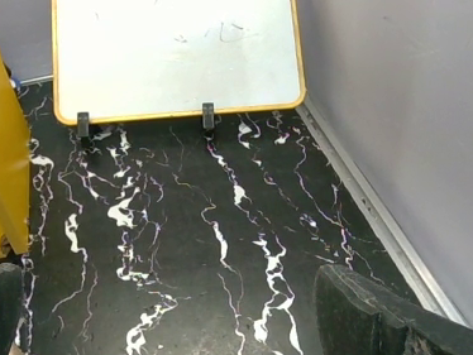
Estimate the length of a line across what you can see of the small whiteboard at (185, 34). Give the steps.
Real size ≈ 29.6 cm
Edge pixels: (53, 45), (298, 26)
Apparent size = √((298 - 53)² + (45 - 26)²) = 246 px
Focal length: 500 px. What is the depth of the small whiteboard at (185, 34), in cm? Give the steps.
Distance from the camera = focal length · real size / apparent size = 500 · 29.6 / 246 = 60.2 cm
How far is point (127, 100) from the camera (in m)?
0.591
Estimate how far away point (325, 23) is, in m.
0.590
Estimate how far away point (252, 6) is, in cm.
60.2
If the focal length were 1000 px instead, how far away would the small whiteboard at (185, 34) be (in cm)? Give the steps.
Distance from the camera = focal length · real size / apparent size = 1000 · 29.6 / 246 = 120.3 cm
